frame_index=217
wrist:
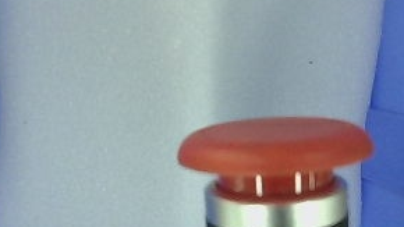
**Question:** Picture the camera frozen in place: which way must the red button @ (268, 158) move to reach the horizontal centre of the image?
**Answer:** Left.

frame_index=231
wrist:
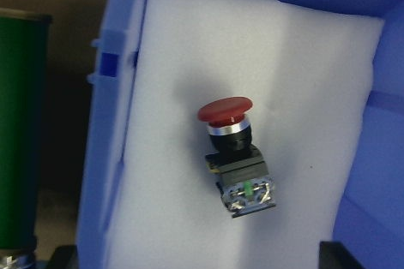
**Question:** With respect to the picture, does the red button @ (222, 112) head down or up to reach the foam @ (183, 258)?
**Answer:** Down.

